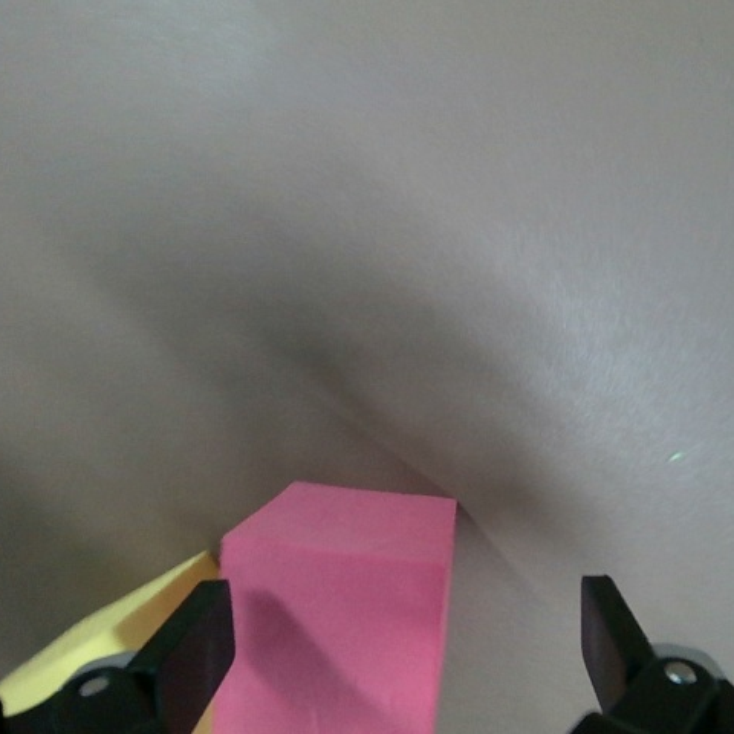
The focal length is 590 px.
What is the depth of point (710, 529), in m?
0.20
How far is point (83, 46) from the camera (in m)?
0.20
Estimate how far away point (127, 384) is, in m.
0.21
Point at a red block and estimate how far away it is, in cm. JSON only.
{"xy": [344, 613], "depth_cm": 15.1}
